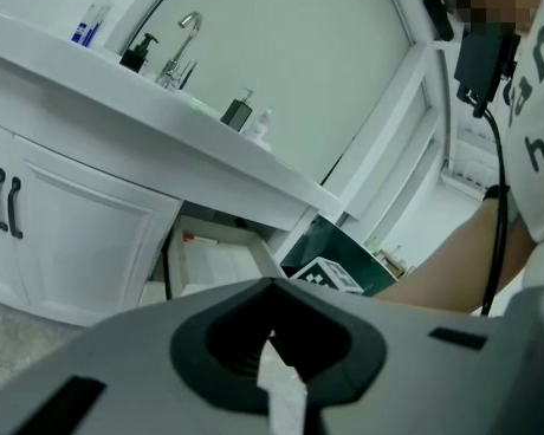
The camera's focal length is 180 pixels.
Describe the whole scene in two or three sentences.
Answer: The tilted view shows a white bathroom-style vanity with a chrome faucet, dark soap dispensers and a large mirror above it. Below the counter are a white cabinet door with dark handles and a pulled-out drawer. A person's arm is visible on the right, and part of the gray and black gripper fills the bottom of the view.
Estimate depth: the surface at (361, 148). Answer in mm.
Answer: 1283 mm
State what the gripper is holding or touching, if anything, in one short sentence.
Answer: The gripper does not appear to be holding anything.
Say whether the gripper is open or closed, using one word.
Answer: Open
